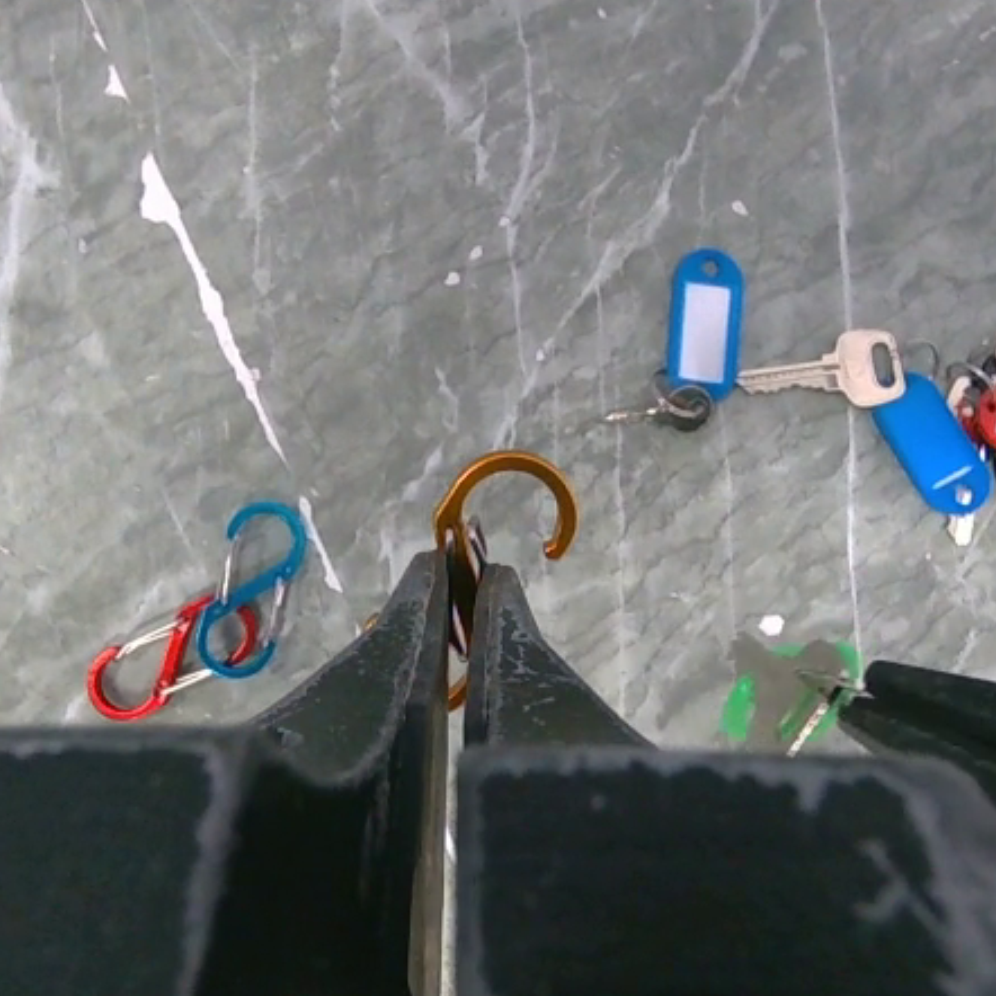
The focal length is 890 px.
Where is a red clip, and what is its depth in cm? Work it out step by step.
Location: (179, 629)
Endpoints: (142, 633), (175, 692)
Size in pixels = √((175 - 142)² + (692 - 633)²) = 68 px
Real size ≈ 2.0 cm
Distance from the camera = focal length × real size / size in pixels = 890 × 2.0 / 68 = 26.2 cm
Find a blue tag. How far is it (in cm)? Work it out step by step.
Location: (940, 458)
Endpoints: (900, 399), (974, 509)
Size in pixels = √((974 - 900)² + (509 - 399)²) = 133 px
Real size ≈ 4.1 cm
Distance from the camera = focal length × real size / size in pixels = 890 × 4.1 / 133 = 27.4 cm
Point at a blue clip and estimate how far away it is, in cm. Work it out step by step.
Location: (273, 577)
Endpoints: (224, 677), (278, 502)
Size in pixels = √((278 - 224)² + (677 - 502)²) = 183 px
Real size ≈ 5.2 cm
Distance from the camera = focal length × real size / size in pixels = 890 × 5.2 / 183 = 25.3 cm
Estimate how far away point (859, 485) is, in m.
0.28
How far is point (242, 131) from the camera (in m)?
0.27
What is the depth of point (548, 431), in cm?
27.1
